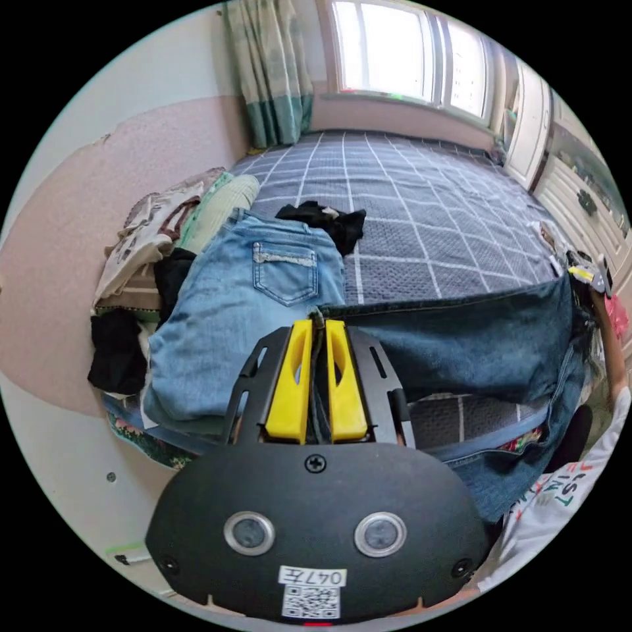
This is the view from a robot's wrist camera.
[INFO] the spot at (217,357)/the spot at (282,218) farther from lens: the spot at (282,218)
[INFO] camera range to the spot at (247,289): 0.346 m
[INFO] Euclidean distance the spot at (214,340) to the spot at (263,332): 0.078 m
[INFO] closer to viewer the spot at (263,332) vs the spot at (214,340): the spot at (214,340)
